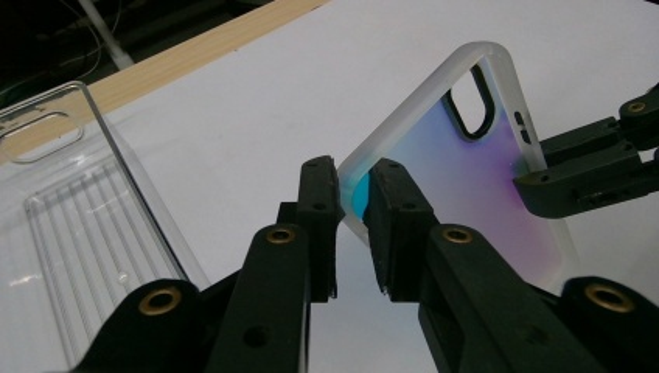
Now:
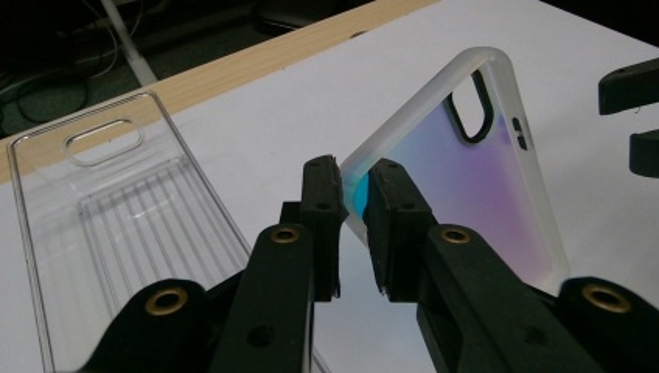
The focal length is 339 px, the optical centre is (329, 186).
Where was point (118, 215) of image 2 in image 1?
[66, 210]
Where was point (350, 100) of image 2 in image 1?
[302, 76]
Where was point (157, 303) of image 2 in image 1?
on the gripper
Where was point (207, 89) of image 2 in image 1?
[162, 78]
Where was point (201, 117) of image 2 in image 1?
[151, 106]
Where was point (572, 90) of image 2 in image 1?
[534, 48]
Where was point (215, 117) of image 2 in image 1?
[164, 105]
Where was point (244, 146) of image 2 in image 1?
[193, 132]
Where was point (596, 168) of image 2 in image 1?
[553, 127]
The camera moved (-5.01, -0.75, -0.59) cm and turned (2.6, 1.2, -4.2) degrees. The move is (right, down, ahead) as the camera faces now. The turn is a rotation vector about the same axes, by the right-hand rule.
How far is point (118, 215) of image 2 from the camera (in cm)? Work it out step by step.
Same point in image 1: (66, 210)
Lens distortion: small
Without the rotation = (66, 210) rotated by (-2.6, -1.2, 4.2) degrees = (52, 206)
Parallax in x = 52 - 118 = -66 px
Pixels from centre = 52 - 329 = -277 px
Depth = (focal length × move right - pixels from centre × move ahead) / parallax = (339 × (-5.01) - (-277) × (-0.59)) / (-66) = (-1698.39 - 163.43) / (-66) = -1861.82 / (-66) = 28.2 cm
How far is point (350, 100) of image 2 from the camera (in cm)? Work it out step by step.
Same point in image 1: (302, 76)
Lens distortion: small
Without the rotation = (302, 76) rotated by (-2.6, -1.2, 4.2) degrees = (303, 91)
Parallax in x = 303 - 350 = -47 px
Pixels from centre = 303 - 329 = -26 px
Depth = (focal length × move right - pixels from centre × move ahead) / parallax = (339 × (-5.01) - (-26) × (-0.59)) / (-47) = (-1698.39 - 15.34) / (-47) = -1713.73 / (-47) = 36.5 cm
